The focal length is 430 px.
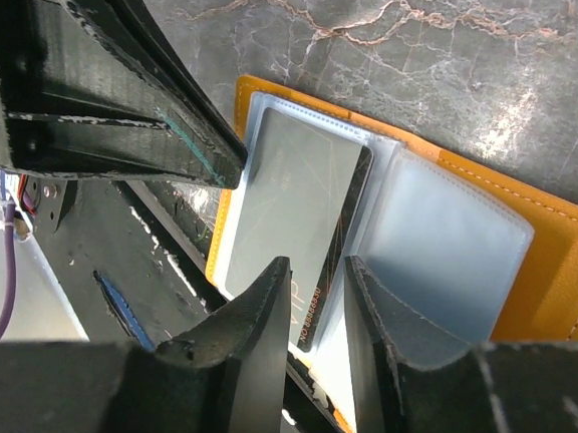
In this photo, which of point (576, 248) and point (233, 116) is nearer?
point (576, 248)

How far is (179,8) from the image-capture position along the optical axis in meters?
0.232

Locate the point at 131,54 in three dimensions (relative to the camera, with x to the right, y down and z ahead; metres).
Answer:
(-0.050, -0.052, 0.143)

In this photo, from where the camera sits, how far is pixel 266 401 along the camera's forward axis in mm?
88

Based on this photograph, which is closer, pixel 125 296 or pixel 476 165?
pixel 476 165

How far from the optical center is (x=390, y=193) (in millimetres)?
140

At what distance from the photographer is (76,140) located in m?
0.167

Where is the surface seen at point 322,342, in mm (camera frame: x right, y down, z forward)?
(13, 48, 166)

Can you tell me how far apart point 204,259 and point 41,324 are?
23.3 cm

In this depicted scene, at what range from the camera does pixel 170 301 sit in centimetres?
25.4

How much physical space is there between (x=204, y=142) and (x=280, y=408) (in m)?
0.098

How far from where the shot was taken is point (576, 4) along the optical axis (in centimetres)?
11.0

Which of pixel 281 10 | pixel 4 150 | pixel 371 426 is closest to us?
pixel 371 426

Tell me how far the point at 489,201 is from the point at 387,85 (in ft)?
0.189

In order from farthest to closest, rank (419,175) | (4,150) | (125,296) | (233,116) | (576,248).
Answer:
(125,296), (233,116), (4,150), (419,175), (576,248)

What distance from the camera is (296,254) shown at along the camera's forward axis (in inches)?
6.65

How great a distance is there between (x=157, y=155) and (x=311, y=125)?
6.1 cm

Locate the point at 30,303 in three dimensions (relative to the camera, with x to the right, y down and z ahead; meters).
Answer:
(-0.230, 0.078, 0.403)

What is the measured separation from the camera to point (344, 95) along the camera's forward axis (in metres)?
0.164

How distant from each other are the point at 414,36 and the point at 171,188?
0.170 meters

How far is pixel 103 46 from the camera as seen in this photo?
0.136 metres

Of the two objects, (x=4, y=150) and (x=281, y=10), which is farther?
(x=281, y=10)

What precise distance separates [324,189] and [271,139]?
0.112 ft
